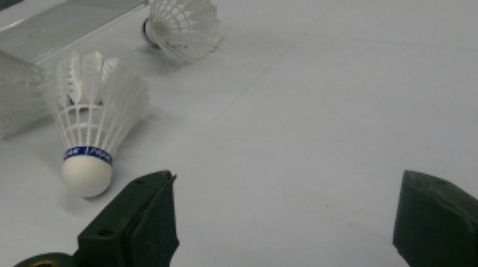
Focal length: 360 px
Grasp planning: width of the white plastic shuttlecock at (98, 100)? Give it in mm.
51 mm.
